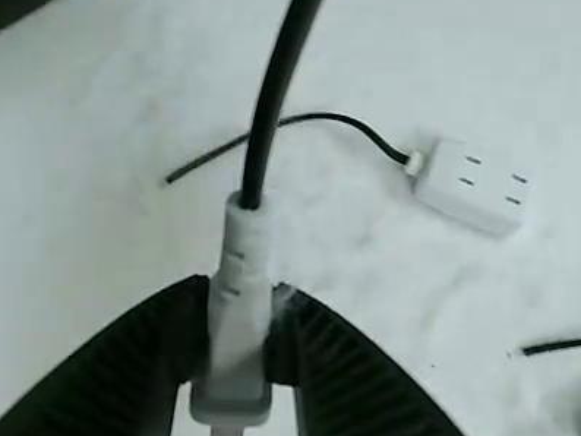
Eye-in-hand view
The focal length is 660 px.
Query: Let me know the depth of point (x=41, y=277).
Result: It's about 28.5 centimetres away.
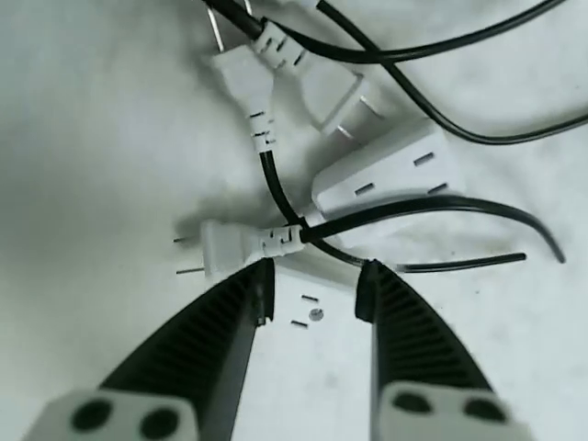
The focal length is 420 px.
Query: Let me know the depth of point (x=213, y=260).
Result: It's about 17.0 centimetres away.
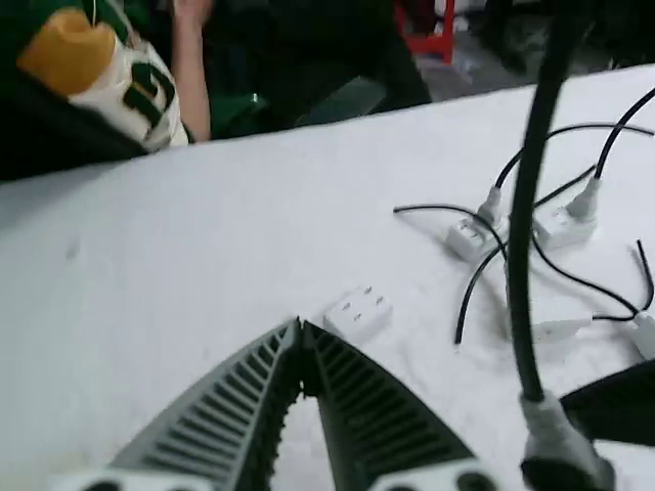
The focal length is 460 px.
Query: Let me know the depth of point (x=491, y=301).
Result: It's about 32.4 centimetres away.
